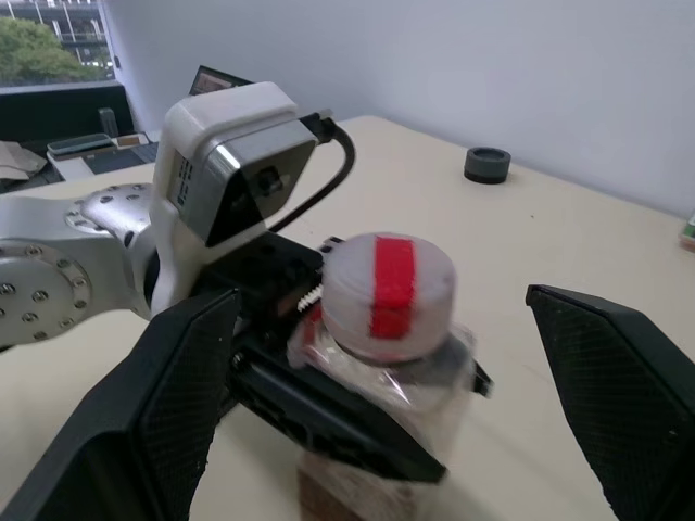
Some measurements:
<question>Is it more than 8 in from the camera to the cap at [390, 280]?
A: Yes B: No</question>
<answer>B</answer>
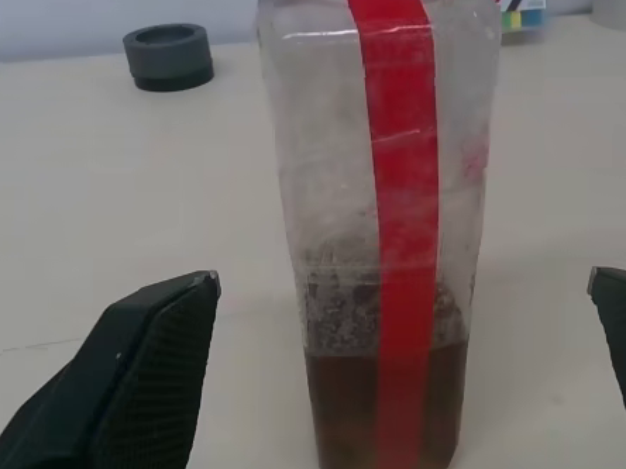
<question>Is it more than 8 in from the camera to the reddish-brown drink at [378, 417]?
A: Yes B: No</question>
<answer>B</answer>
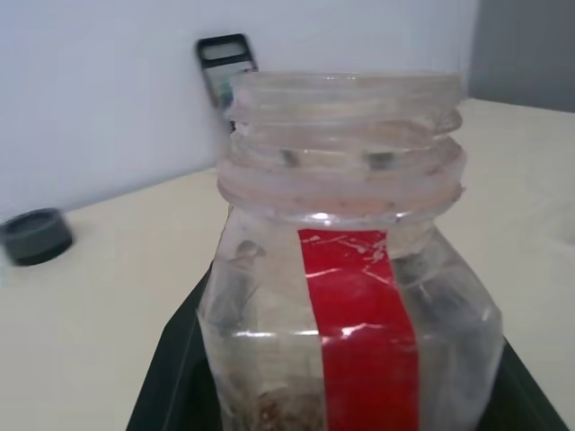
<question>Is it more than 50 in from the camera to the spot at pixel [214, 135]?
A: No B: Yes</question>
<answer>A</answer>
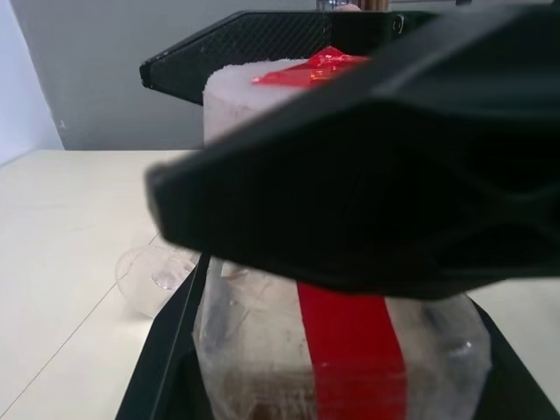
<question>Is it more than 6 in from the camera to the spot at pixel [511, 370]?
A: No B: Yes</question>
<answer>A</answer>
